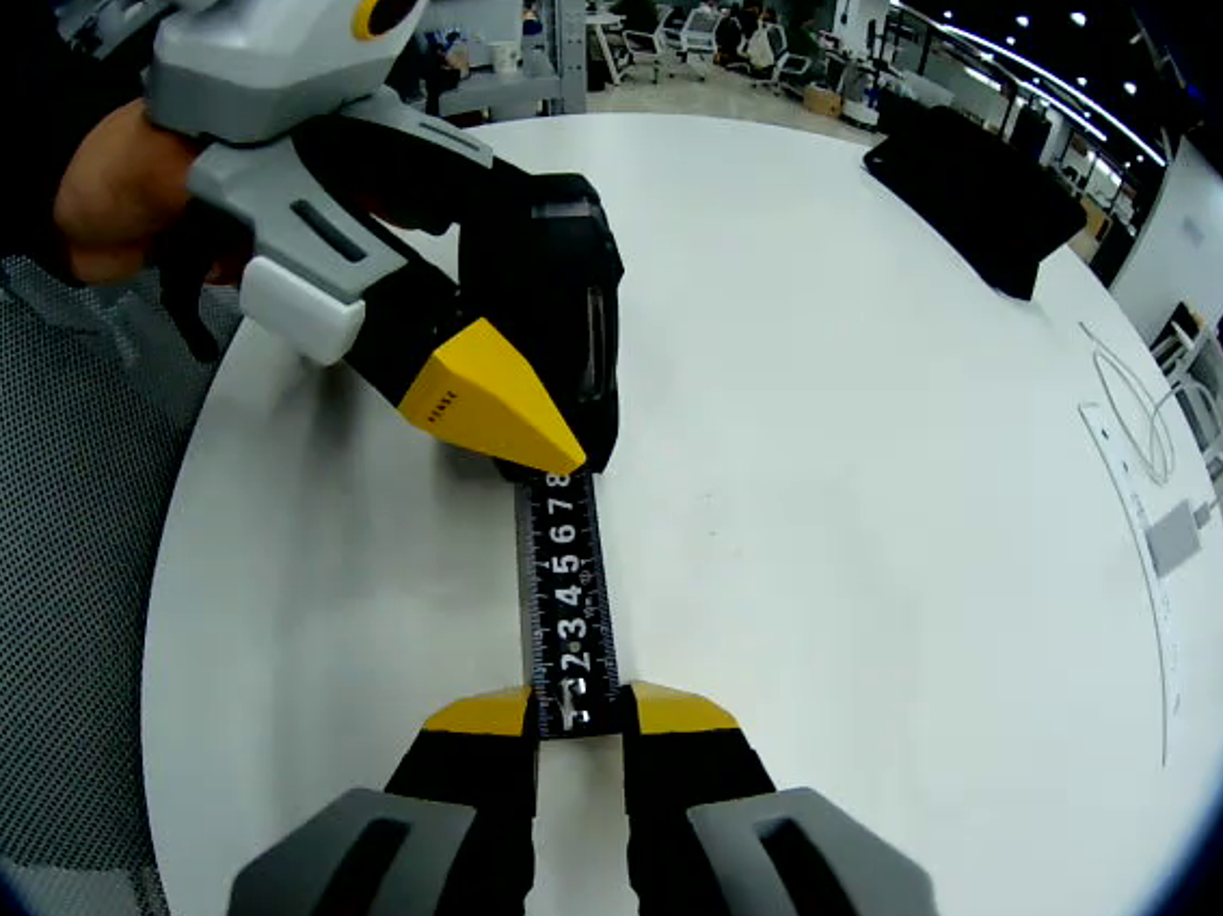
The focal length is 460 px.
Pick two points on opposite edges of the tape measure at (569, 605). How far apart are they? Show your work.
Real size ~ 2.4 cm
Edge pixels: (526, 610), (608, 601)
Size in pixels = sqrt((608 - 526)**2 + (610 - 601)**2) = 82 px
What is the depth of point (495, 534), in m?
0.152
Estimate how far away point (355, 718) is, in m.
0.121
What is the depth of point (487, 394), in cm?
10.6
